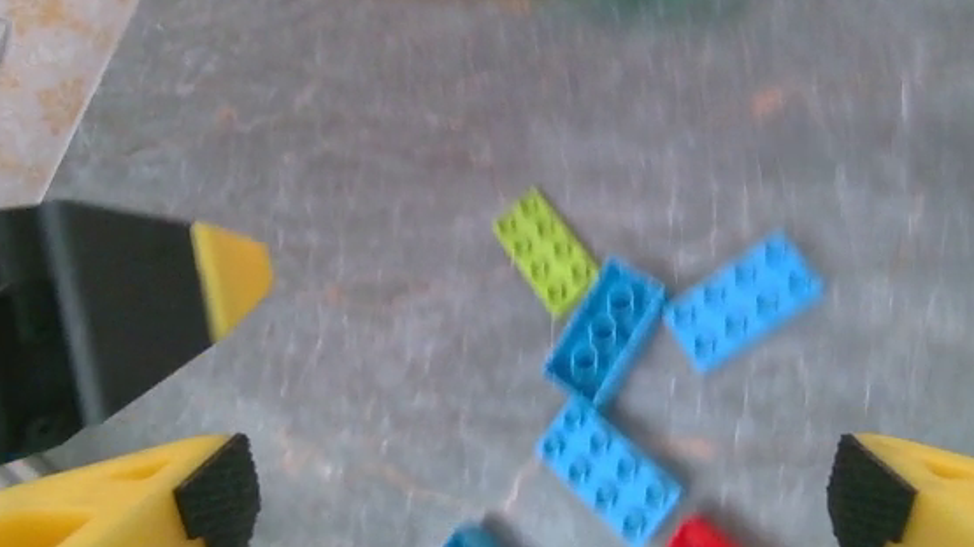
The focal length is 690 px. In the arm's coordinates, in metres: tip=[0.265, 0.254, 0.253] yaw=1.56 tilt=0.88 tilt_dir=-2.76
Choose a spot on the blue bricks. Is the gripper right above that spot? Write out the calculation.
Blue bricks: at (609, 468)
Spot straight below the gripper: (770, 453)
Error right in the picture ≈ -0.067 m
Error up in the picture ≈ -0.006 m
Picture right, in the arm's axes = (cos(yaw), sin(yaw)) = (cos(1.56), sin(1.56)) = (0.011, 1.000)
Picture up, in the arm's axes = (-sin(yaw), cos(yaw)) = (-1.000, 0.011)
Move = error right × picture right + error up × picture up = -0.067 × (0.011, 1.000) + (-0.006) × (-1.000, 0.011) = (0.005, -0.067) m
Target = tip + move = (0.265, 0.254) + (0.005, -0.067) = (0.270, 0.187) m
Length of the move = √(0.005² + (-0.067)²) = 0.067 m
Lined up (within 0.02 m)? 0.067 ≥ 0.02, so no
